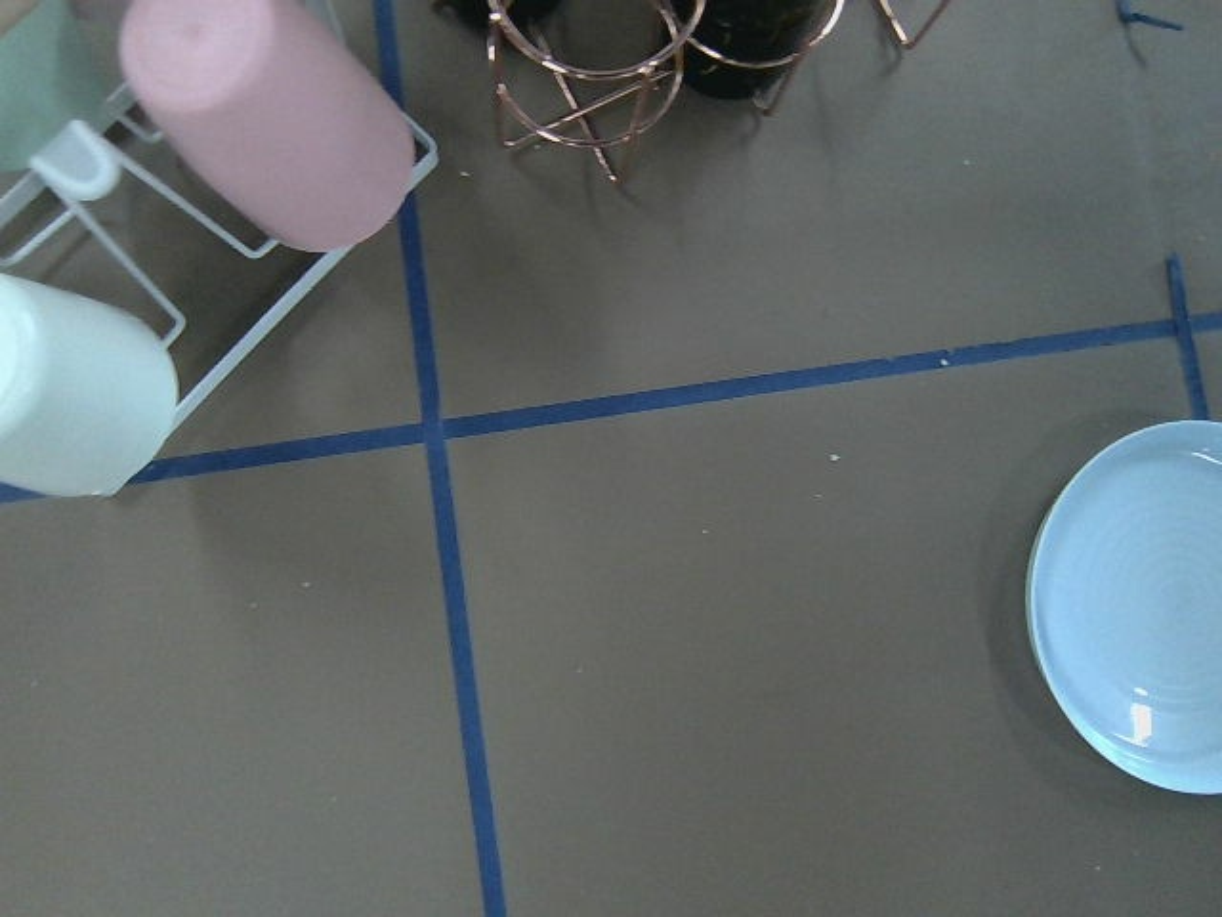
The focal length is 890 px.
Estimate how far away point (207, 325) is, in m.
0.425
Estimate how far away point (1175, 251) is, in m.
0.480
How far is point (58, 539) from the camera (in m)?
0.410
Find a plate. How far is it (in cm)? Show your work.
Pixel: (1127, 558)
Edge pixels: (1124, 438), (1124, 768)
Apparent size = 768 − 438 = 330 px
Actual size ≈ 16.3 cm
Depth = focal length × actual size ÷ apparent size = 890 × 16.3 ÷ 330 = 44.0 cm
